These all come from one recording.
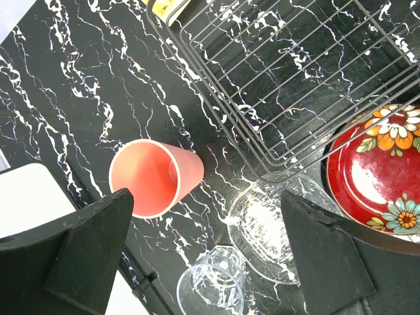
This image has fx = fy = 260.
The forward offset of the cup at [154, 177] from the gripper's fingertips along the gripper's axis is 5.4 inches.
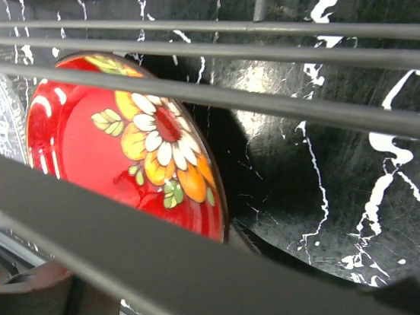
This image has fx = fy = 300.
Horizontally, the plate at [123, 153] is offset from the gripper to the left.
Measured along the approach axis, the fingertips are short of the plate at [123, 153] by 1.7 inches.
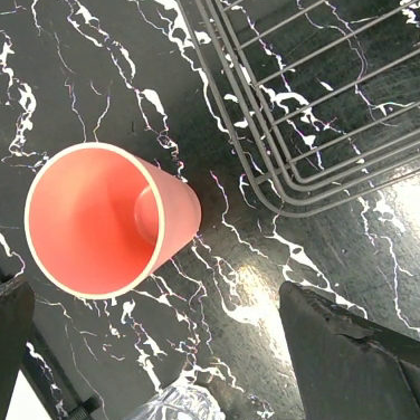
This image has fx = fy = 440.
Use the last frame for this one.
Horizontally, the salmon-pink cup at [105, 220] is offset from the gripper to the left.
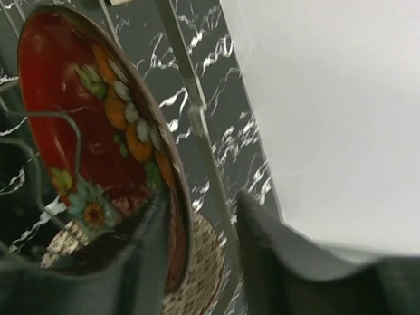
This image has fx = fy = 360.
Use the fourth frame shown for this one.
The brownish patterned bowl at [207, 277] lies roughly 3.4 inches from the fingertips.
